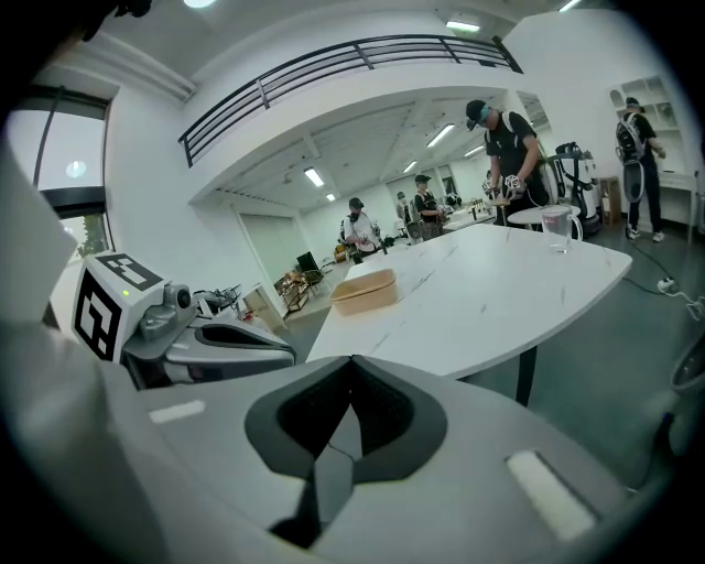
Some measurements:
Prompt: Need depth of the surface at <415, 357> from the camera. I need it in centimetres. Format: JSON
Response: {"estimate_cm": 21.4}

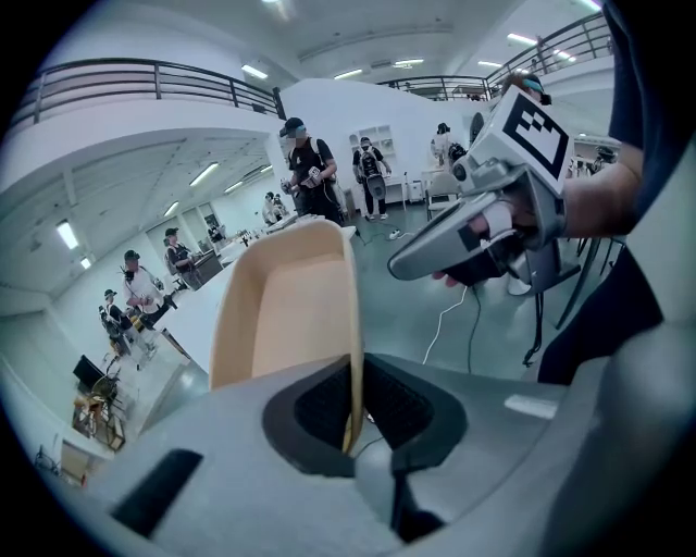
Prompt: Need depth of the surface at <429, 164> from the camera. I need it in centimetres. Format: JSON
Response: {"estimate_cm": 308.8}

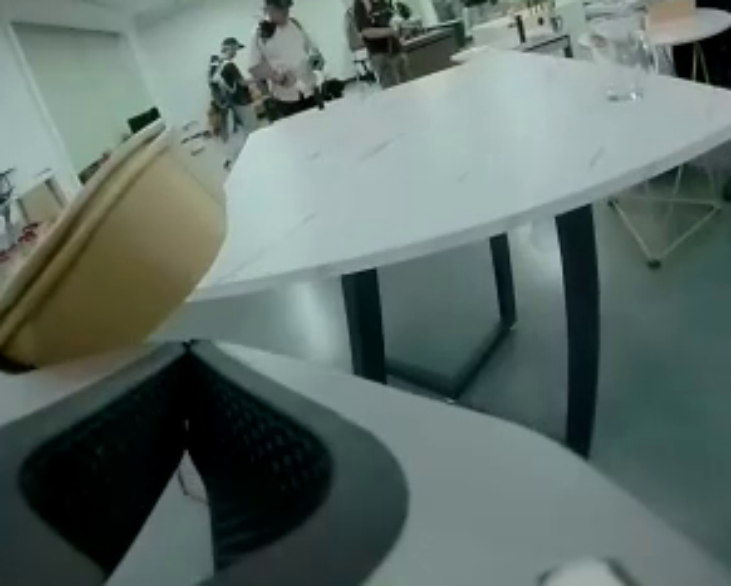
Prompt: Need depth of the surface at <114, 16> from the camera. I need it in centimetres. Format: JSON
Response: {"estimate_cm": 349.1}

